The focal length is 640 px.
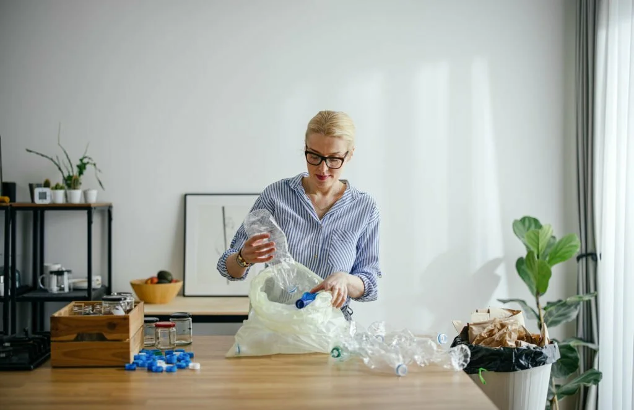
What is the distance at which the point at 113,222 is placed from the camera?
13.5ft

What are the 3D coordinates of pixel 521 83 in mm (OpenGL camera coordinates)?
(1310, 781, -4125)

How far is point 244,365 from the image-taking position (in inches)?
79.0

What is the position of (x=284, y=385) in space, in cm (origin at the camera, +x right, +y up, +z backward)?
(-9, -51, -180)

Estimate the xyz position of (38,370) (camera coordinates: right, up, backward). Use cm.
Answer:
(-85, -50, -196)

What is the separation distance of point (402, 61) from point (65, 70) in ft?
7.07

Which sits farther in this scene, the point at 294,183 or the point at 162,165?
the point at 162,165

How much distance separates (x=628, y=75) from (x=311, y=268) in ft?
7.13

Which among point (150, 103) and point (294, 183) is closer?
point (294, 183)

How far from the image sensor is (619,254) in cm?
350

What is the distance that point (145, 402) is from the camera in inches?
65.8

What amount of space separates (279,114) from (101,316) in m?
2.38

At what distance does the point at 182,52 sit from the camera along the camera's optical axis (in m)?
4.11

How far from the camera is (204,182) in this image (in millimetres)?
4117

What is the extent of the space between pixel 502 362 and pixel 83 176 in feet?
9.49

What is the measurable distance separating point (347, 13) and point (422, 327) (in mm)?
2060

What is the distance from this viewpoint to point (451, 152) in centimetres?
412

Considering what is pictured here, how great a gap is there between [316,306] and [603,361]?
2.41 meters

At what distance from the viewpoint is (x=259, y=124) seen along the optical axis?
4.12 metres

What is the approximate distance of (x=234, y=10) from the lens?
4098mm
